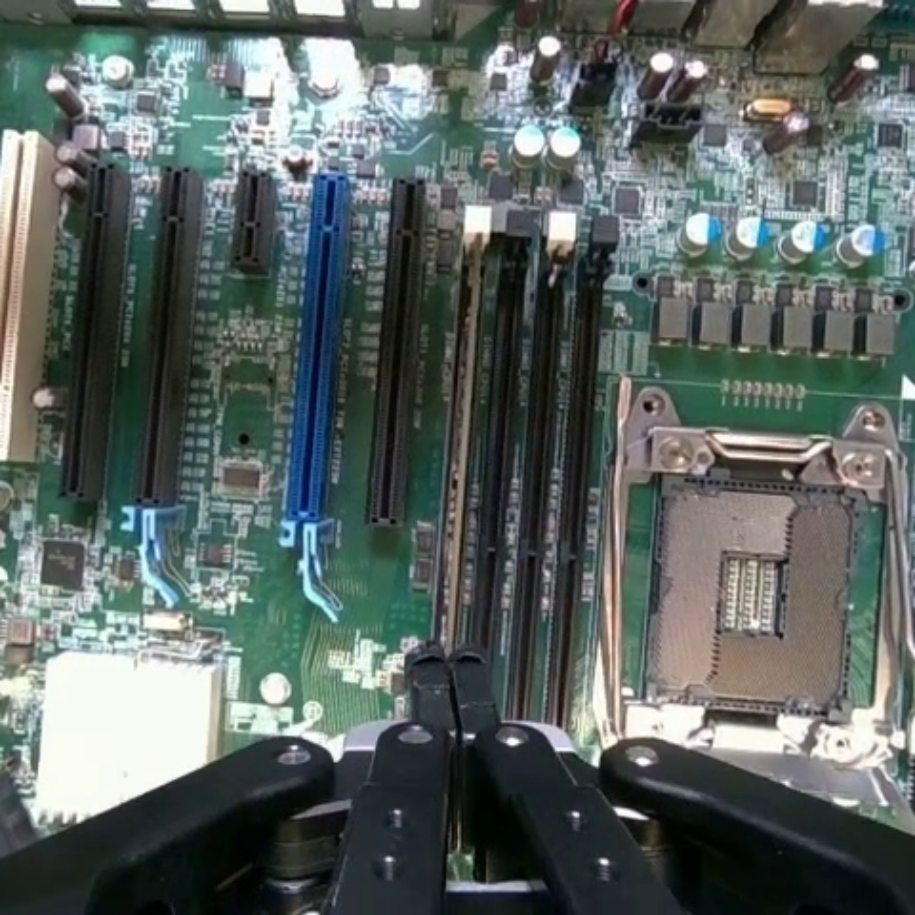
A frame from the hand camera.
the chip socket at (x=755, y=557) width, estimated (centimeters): 5
